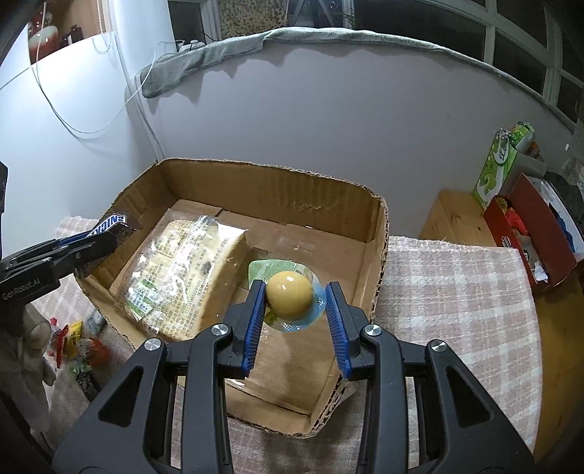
<question>distance from camera to pixel (x=405, y=214)?
[A] 715 mm
[B] 350 mm</question>
<answer>[A] 715 mm</answer>
<question>What depth does the camera see pixel (x=318, y=42) at?
[A] 163 mm
[B] 561 mm
[C] 371 mm
[D] 246 mm</question>
<answer>[C] 371 mm</answer>
<question>From where this photo was taken, how far away is pixel (x=311, y=338)?
[A] 150 mm
[B] 239 mm
[C] 59 mm
[D] 94 mm</question>
<answer>[A] 150 mm</answer>
<question>Can you measure pixel (x=176, y=203) to pixel (x=402, y=73)?
[A] 132 mm
[B] 542 mm
[C] 268 mm</question>
<answer>[B] 542 mm</answer>
<question>What is the depth value of pixel (x=176, y=203)?
[A] 56 mm
[B] 121 mm
[C] 265 mm</question>
<answer>[C] 265 mm</answer>
<question>What is the depth value of pixel (x=237, y=331)?
[A] 50 mm
[B] 77 mm</question>
<answer>[B] 77 mm</answer>
